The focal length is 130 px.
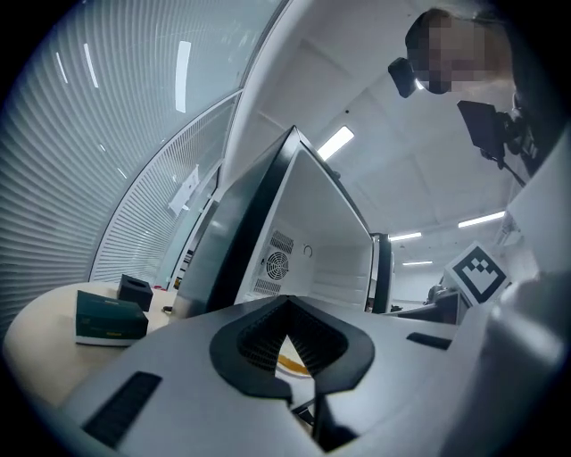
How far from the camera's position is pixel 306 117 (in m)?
2.000

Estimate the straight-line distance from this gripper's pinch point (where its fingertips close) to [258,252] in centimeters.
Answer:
5.0

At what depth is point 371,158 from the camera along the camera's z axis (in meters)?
2.305

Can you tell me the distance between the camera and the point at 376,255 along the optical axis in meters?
0.387

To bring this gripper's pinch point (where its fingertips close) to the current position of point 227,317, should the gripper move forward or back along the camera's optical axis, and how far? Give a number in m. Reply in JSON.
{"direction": "back", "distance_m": 0.039}

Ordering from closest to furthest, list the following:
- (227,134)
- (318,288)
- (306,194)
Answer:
1. (306,194)
2. (318,288)
3. (227,134)

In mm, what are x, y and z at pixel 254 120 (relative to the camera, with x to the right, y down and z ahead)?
(-559, -2004, 2030)

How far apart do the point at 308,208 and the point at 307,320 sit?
27.8cm

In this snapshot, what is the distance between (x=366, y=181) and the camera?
2.763 m

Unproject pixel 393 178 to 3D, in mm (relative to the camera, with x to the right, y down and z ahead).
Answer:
(2423, -1176, 2423)

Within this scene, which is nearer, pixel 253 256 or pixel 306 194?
pixel 253 256

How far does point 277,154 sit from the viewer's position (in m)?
0.153

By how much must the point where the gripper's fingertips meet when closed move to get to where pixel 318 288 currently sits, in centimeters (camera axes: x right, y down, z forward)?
(10.7, 15.1, 33.5)

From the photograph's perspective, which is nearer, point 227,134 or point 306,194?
point 306,194

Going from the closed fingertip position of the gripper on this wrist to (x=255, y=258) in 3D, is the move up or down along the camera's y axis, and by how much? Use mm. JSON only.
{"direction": "up", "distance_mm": 27}

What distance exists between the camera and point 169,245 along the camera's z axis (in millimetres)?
1292

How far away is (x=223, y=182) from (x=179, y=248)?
1.582m

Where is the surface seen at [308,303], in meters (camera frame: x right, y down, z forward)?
(0.017, 0.055, 0.095)

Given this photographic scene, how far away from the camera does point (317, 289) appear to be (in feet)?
1.464

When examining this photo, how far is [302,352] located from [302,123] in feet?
9.614

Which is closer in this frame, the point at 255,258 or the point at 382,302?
the point at 255,258

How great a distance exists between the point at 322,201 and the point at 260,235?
208 millimetres

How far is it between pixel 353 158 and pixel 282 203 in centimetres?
292.7

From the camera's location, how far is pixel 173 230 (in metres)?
1.292

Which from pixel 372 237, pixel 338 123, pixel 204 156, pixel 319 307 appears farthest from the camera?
pixel 338 123

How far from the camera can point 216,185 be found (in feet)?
8.537

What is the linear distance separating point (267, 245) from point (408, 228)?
4.856 m
